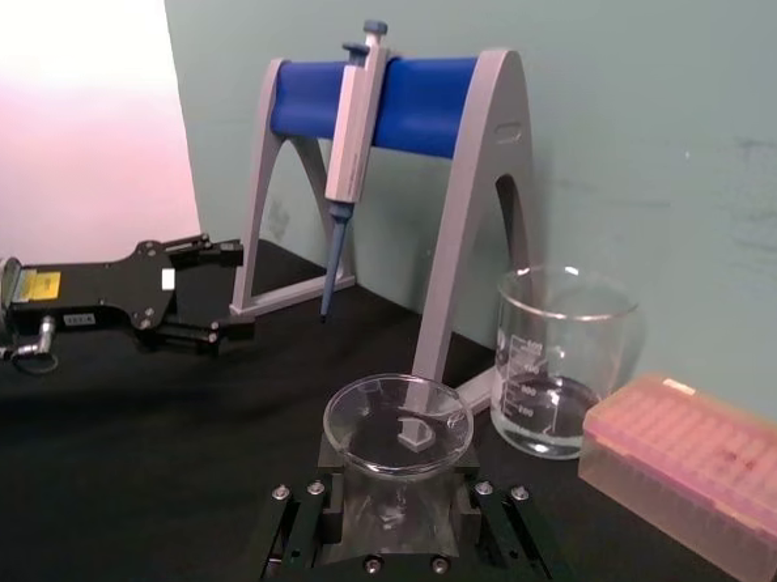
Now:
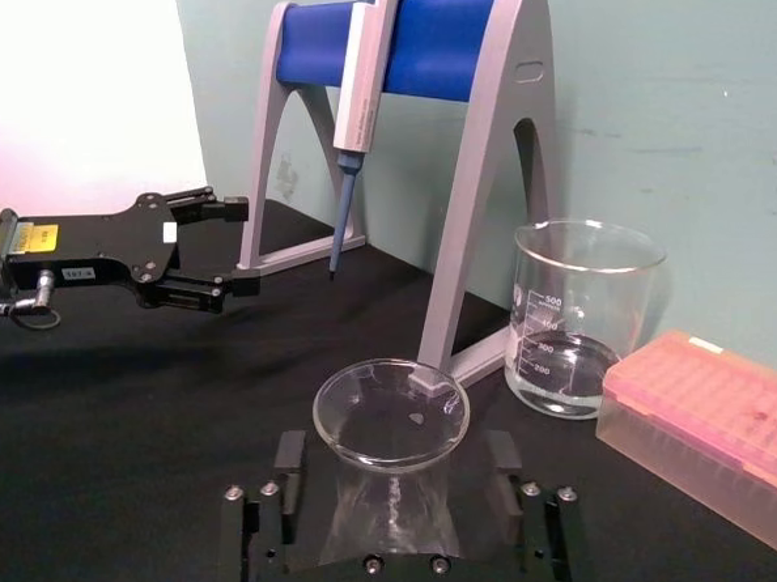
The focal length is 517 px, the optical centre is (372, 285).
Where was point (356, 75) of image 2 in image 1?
[347, 131]
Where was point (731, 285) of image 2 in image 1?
[701, 330]
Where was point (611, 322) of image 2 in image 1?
[589, 366]
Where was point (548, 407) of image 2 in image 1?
[533, 447]
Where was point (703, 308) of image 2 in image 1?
[676, 350]
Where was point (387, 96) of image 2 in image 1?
[376, 150]
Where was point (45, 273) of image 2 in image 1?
[47, 320]
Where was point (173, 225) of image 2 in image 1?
[171, 272]
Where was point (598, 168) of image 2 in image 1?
[575, 217]
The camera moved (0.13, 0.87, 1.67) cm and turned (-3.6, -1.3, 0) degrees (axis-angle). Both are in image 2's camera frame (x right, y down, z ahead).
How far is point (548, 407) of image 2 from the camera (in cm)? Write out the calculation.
Same point in image 1: (533, 447)
Lens distortion: small
Corrected for the turn = (533, 447) rotated by (3.6, 1.3, 0) degrees = (543, 413)
Parallax in y = 413 - 407 = 6 px, too small to triangulate
Depth by eye: about 35.5 cm
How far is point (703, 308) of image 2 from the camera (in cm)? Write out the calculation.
Same point in image 1: (676, 350)
Lens distortion: small
Corrected for the turn = (676, 350) rotated by (3.6, 1.3, 0) degrees = (690, 318)
Parallax in x = 690 - 703 = -13 px
Pixels from centre = 690 - 372 = 318 px
Depth = (focal length * move right - pixels from centre * move ahead) / parallax = (517 * 0.13 - 318 * 1.67) / (-13) = (67.21 - 531.06) / (-13) = -463.85 / (-13) = 35.7 cm
